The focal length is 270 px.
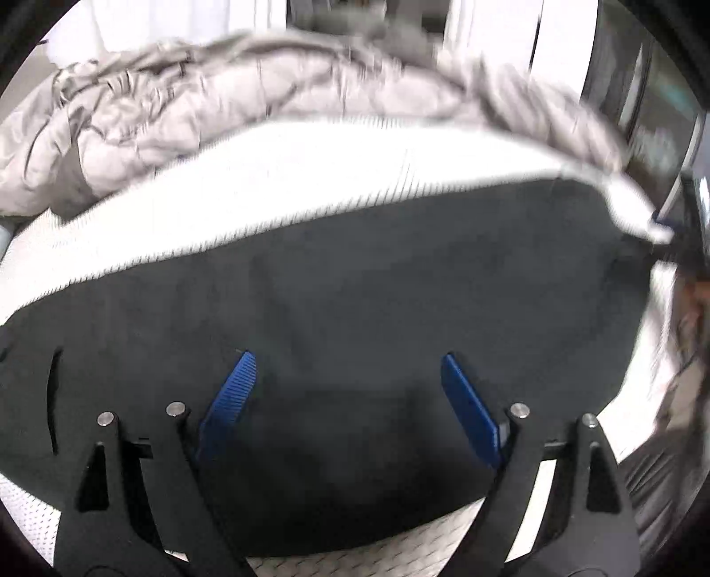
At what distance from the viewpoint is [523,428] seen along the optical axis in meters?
0.061

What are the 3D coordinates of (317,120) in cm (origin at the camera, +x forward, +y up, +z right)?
(48.7, 32.8, -6.1)

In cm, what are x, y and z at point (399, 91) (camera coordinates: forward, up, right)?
(49.9, 42.7, 11.5)

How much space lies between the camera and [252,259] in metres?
0.258

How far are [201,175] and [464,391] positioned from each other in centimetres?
47.1

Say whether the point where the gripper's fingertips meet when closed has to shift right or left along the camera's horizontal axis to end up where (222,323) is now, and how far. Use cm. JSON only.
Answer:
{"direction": "left", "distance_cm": 10.5}

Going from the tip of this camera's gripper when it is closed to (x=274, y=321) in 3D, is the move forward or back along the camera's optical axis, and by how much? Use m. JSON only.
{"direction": "forward", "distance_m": 0.088}

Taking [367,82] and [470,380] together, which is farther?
[367,82]

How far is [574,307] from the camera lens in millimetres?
233

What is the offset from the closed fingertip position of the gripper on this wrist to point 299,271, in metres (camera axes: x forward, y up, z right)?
(0.122, 0.045, -0.044)

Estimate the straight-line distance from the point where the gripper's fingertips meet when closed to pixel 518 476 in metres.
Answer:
0.095

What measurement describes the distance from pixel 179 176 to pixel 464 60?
73.0cm

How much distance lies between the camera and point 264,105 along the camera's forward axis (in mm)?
474

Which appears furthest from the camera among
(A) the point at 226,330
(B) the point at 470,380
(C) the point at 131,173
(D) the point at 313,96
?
(D) the point at 313,96

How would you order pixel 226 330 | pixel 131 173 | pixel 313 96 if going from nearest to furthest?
1. pixel 226 330
2. pixel 131 173
3. pixel 313 96

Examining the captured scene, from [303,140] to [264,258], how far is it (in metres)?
0.324

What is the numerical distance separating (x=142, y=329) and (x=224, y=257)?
0.110m

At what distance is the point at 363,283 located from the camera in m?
0.248

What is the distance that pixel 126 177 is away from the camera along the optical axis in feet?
1.118

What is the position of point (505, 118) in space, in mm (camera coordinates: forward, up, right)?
(554, 440, 422)

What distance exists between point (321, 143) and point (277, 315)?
380 millimetres

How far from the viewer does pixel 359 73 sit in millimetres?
482

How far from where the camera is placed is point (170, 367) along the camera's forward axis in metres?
0.184

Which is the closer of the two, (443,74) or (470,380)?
(470,380)

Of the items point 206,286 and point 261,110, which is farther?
point 261,110

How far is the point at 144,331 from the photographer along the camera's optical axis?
0.198m

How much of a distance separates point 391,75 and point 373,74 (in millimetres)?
43
